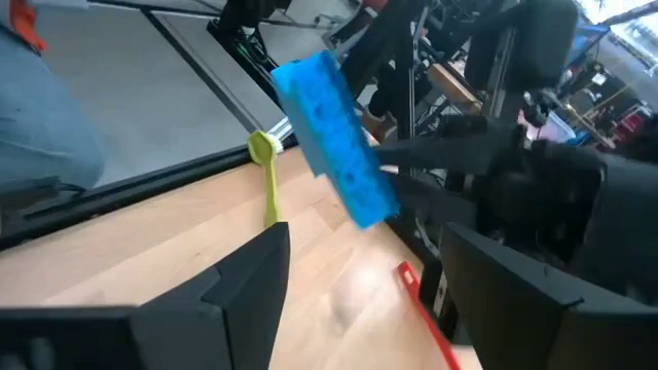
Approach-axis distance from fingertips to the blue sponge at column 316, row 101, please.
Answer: 7.1 centimetres
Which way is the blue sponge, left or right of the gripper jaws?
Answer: left
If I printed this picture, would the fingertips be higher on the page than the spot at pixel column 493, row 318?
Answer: yes
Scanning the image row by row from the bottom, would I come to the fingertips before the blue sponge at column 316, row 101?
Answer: yes
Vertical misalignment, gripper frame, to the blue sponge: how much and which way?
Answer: 3.6 centimetres up
